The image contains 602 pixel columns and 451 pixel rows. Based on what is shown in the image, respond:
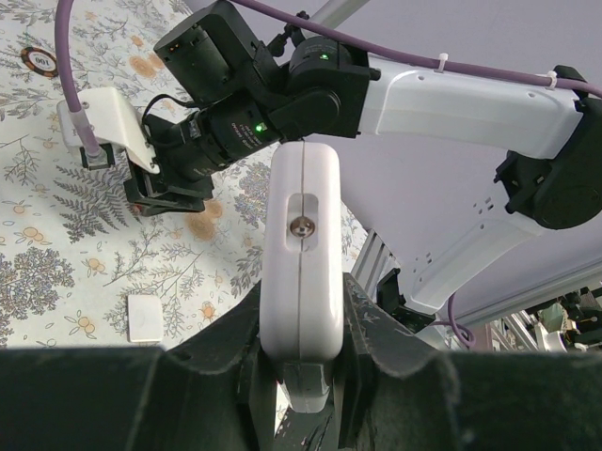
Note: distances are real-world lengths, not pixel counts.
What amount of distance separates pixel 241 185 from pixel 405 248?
431mm

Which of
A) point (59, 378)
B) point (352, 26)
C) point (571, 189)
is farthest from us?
point (352, 26)

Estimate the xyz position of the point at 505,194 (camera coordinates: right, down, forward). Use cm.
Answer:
(21.4, -3.2, 41.2)

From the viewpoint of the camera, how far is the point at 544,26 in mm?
628

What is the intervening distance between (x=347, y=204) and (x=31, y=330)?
655 mm

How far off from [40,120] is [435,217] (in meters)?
0.693

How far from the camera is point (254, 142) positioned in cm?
36.1

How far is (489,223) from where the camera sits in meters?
0.426

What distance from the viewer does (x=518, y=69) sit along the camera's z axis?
26.19 inches

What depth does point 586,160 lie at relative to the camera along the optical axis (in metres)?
0.334

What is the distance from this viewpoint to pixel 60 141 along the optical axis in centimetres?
44.4

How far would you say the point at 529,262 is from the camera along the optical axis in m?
0.790

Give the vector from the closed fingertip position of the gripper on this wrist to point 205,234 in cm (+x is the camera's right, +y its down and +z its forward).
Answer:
(-12.7, -0.9, 38.0)

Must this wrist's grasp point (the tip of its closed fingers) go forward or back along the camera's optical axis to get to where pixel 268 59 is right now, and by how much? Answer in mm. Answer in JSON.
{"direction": "forward", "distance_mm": 195}

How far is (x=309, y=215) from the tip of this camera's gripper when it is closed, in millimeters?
63

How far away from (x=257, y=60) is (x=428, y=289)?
338mm

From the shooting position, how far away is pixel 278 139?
0.359 m

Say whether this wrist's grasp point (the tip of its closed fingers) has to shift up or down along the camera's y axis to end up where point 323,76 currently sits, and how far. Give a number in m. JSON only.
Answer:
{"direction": "up", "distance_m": 0.134}

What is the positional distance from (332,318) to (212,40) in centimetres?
28.8

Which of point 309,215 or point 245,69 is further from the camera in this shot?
point 245,69

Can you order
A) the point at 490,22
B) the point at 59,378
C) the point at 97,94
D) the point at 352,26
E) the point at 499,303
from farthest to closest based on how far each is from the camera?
the point at 499,303 → the point at 352,26 → the point at 490,22 → the point at 97,94 → the point at 59,378

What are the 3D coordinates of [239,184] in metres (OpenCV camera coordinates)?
(-0.095, -0.063, 0.634)

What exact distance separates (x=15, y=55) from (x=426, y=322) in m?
0.586

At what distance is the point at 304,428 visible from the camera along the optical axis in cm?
48.0

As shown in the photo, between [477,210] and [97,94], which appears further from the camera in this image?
[477,210]

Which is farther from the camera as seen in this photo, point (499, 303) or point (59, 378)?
point (499, 303)

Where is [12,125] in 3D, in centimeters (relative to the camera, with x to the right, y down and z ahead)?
(-28.9, -10.0, 41.5)
